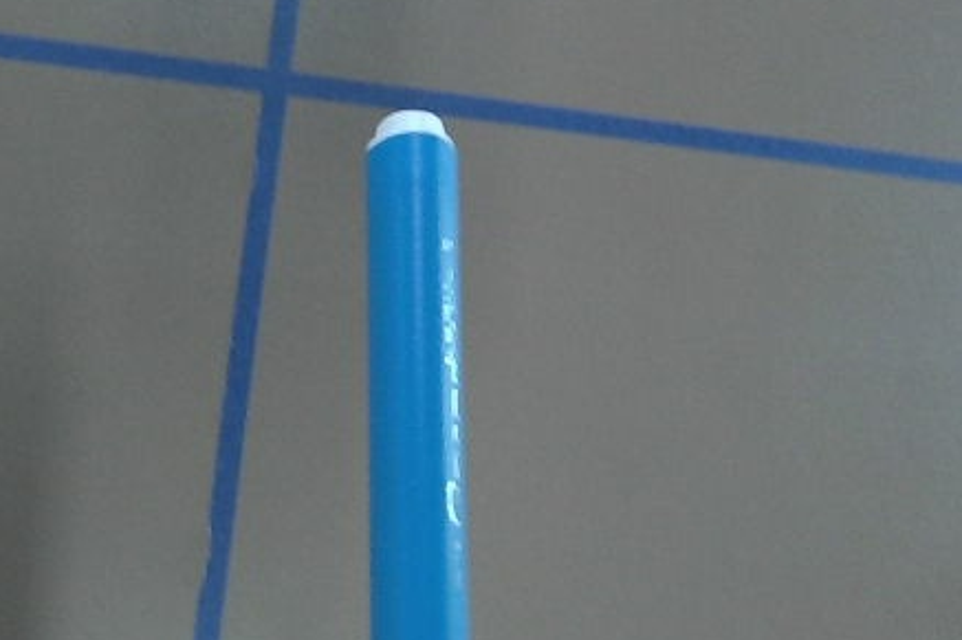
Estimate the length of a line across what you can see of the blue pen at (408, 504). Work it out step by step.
Physical size ≈ 1.5 cm
Edges: (370, 506), (465, 503)
Size in pixels = sqrt((465 - 370)^2 + (506 - 503)^2) = 95 px
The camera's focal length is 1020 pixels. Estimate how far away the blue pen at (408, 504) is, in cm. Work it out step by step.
Distance from the camera = focal length * physical size / size in pixels = 1020 * 1.5 / 95 = 16.1 cm
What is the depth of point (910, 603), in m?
0.43
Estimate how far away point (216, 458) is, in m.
0.40
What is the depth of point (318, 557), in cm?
40.2
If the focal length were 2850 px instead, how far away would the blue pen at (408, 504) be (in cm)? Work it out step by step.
Distance from the camera = focal length * physical size / size in pixels = 2850 * 1.5 / 95 = 45.0 cm
